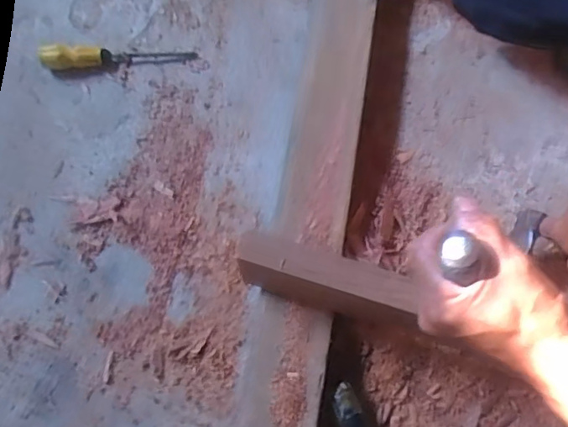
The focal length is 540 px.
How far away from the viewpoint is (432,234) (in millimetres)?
358

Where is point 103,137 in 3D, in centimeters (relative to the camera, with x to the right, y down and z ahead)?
(-23.5, -9.9, 69.7)

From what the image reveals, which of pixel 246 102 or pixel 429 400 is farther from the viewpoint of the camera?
pixel 246 102

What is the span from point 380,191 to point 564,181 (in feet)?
0.760

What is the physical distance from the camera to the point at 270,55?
2.423ft

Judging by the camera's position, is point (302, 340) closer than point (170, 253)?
Yes

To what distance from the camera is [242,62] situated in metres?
0.733

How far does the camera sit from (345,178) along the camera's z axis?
62.0 centimetres

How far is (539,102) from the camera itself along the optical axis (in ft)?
2.307

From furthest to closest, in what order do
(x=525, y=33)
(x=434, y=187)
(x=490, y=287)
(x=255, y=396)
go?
(x=434, y=187)
(x=525, y=33)
(x=255, y=396)
(x=490, y=287)

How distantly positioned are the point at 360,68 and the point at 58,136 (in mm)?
398

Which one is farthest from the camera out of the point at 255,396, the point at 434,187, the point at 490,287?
the point at 434,187

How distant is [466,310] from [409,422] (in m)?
0.285

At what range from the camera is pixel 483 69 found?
2.372 feet

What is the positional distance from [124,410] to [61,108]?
39.7 cm

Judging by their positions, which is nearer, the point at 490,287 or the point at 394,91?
the point at 490,287

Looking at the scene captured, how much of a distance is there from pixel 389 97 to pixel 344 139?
4.79 inches

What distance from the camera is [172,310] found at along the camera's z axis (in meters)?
0.616

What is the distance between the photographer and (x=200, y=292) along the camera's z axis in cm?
62.1

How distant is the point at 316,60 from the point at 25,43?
416 mm

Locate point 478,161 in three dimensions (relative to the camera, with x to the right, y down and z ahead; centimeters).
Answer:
(24.6, -6.5, 67.6)

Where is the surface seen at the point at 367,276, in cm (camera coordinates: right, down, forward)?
(7.4, 5.5, 47.4)

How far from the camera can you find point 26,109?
0.716m
